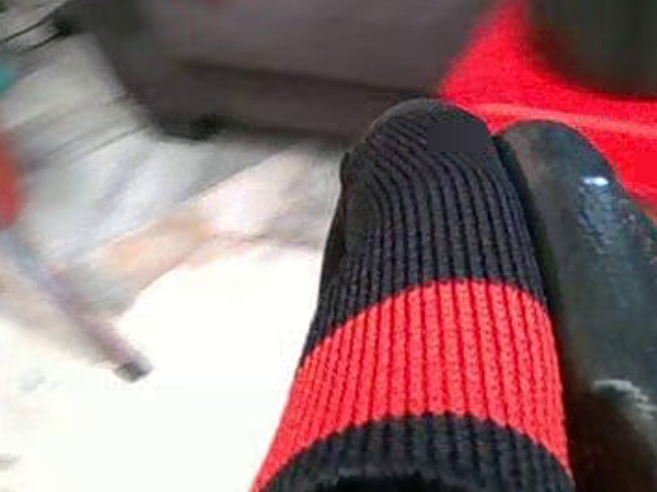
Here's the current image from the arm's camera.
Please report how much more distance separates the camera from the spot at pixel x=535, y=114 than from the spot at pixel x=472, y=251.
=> 593 millimeters.
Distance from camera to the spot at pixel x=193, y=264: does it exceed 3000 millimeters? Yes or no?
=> No.
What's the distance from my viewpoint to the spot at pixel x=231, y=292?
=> 1146 millimeters.
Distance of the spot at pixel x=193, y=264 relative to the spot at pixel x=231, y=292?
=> 96 millimeters.
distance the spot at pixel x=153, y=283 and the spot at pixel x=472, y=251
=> 1168 millimeters.
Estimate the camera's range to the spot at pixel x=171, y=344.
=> 1098 millimeters.
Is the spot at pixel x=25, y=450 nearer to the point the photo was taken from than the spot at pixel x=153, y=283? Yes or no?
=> Yes.
